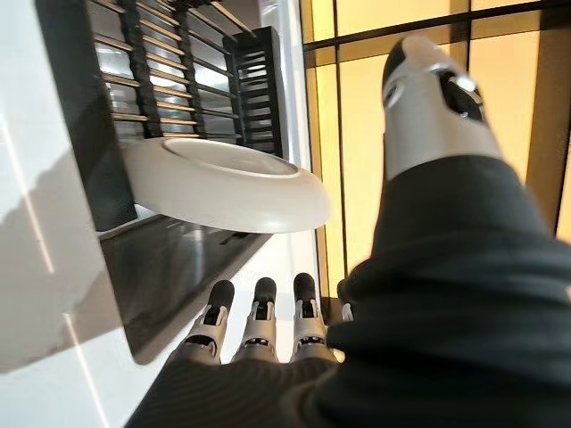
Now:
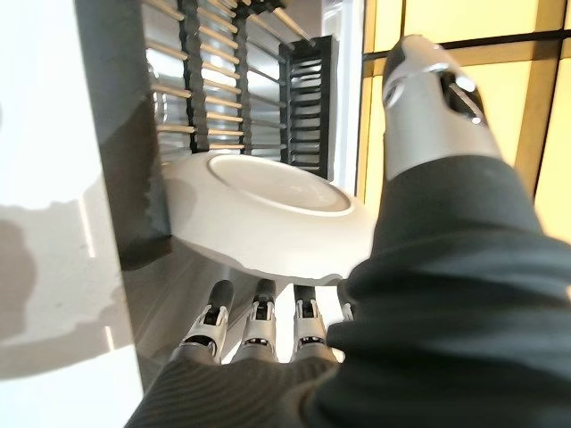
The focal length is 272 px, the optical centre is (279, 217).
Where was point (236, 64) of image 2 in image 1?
[182, 56]
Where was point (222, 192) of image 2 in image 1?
[181, 165]
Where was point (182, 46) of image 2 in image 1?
[125, 38]
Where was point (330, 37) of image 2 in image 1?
[269, 29]
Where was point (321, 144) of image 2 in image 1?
[274, 132]
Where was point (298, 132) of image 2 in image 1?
[251, 121]
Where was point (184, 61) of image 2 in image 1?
[128, 52]
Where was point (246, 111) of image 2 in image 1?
[197, 101]
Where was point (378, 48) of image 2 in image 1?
[317, 39]
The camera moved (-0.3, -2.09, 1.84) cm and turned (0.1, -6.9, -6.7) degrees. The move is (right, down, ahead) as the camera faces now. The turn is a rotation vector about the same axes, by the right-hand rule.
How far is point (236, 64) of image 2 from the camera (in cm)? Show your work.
In image 1: (182, 56)
Lens distortion: small
Corrected for the turn = (182, 56) rotated by (-0.1, 6.9, 6.7) degrees = (236, 54)
Shift in y = 54 - 64 = -10 px
Pixels from centre = 54 - 217 = -163 px
Depth = (focal length * move down - pixels from centre * move ahead) / shift = (272 * (-2.09) - (-163) * 1.84) / (-10) = (-568.48 - (-299.92)) / (-10) = -268.56 / (-10) = 26.9 cm
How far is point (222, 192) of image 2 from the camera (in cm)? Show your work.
In image 1: (181, 165)
Lens distortion: small
Corrected for the turn = (181, 165) rotated by (-0.1, 6.9, 6.7) degrees = (223, 158)
Shift in y = 158 - 192 = -34 px
Pixels from centre = 158 - 217 = -59 px
Depth = (focal length * move down - pixels from centre * move ahead) / shift = (272 * (-2.09) - (-59) * 1.84) / (-34) = (-568.48 - (-108.56)) / (-34) = -459.92 / (-34) = 13.5 cm
